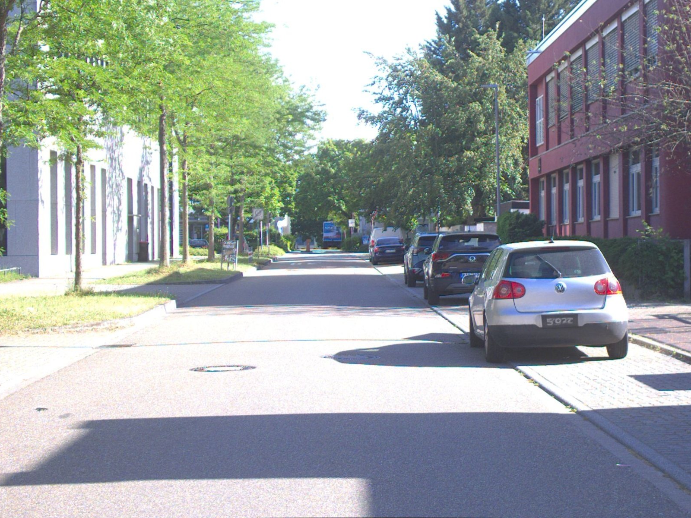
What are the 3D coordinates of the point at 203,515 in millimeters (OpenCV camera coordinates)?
(-790, 1417, 8234)

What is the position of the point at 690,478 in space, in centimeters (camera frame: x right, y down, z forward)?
(223, 141, 953)

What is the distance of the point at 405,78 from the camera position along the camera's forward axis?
76186mm

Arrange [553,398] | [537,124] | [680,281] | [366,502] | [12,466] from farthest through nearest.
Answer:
[537,124]
[680,281]
[553,398]
[12,466]
[366,502]

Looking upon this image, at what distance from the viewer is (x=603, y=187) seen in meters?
47.2

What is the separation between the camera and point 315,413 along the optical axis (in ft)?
42.1

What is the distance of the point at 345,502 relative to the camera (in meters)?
8.60

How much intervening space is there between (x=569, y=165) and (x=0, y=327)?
32.1m

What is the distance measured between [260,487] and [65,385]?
7275 mm

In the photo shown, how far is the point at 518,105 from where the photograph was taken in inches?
2812

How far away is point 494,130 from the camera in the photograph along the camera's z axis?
7389cm

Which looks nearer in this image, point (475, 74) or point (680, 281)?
point (680, 281)

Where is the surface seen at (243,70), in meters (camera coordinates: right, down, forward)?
(-4.02, -7.43, 58.65)

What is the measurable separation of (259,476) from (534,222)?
4492 centimetres

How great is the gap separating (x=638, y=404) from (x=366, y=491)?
5240 mm

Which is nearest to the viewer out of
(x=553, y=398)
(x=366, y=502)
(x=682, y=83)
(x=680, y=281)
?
(x=366, y=502)

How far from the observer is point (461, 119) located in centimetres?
7169

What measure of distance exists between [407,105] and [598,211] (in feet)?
95.7

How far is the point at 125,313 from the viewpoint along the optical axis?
86.3ft

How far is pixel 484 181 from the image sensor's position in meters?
71.9

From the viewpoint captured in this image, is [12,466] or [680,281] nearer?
[12,466]

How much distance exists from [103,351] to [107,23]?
7646 millimetres
